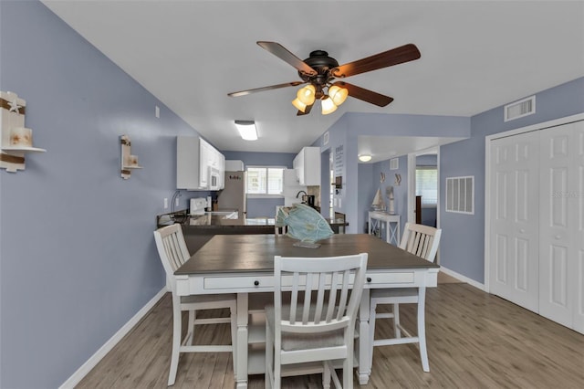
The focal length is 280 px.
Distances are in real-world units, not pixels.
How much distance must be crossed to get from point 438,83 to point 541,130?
1294 mm

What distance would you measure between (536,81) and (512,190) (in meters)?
1.24

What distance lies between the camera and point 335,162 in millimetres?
4223

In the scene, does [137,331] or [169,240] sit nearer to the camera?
[169,240]

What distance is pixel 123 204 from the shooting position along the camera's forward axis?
8.22 ft

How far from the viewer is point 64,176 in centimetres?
178

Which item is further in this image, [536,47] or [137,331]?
[137,331]

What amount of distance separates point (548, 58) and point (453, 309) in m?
2.54

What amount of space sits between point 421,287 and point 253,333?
114cm

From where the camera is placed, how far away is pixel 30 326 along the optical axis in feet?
5.02

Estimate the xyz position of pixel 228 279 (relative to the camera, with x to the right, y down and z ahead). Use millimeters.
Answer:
(-340, 458, 1480)

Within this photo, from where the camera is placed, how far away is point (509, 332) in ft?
8.44

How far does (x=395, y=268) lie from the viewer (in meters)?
1.61

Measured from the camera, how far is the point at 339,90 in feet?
5.96

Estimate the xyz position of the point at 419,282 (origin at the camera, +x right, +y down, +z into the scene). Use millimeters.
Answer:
(762, 527, 1652)

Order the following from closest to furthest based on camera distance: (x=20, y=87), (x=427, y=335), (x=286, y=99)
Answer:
(x=20, y=87)
(x=427, y=335)
(x=286, y=99)

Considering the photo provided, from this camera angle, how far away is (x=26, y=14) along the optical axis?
1514 mm

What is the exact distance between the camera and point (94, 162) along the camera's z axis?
2.09 metres

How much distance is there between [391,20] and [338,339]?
6.27 feet

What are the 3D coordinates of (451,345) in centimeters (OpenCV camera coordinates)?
(134, 127, 233)

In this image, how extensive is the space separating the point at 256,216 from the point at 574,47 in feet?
21.5

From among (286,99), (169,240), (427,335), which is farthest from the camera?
(286,99)

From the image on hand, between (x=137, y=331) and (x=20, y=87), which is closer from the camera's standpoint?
(x=20, y=87)
